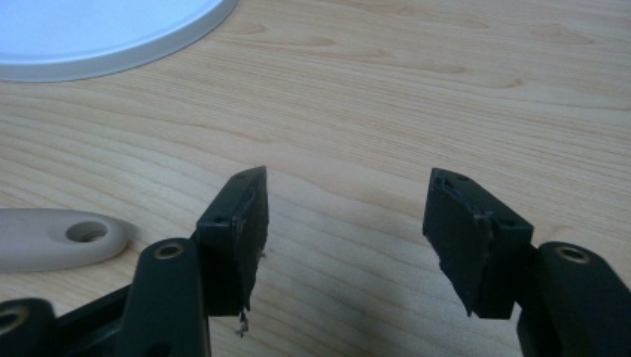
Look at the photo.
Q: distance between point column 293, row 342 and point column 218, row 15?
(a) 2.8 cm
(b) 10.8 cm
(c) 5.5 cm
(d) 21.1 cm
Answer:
d
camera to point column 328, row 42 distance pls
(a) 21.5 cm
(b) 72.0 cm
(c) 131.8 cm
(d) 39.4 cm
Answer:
a
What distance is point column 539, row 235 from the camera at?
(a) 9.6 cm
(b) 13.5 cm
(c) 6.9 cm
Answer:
b
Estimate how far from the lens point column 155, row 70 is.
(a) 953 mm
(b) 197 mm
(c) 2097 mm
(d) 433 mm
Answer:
b
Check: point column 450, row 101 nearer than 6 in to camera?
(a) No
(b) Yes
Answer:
a
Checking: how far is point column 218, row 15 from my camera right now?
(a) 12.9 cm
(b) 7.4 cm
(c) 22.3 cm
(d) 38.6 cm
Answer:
c
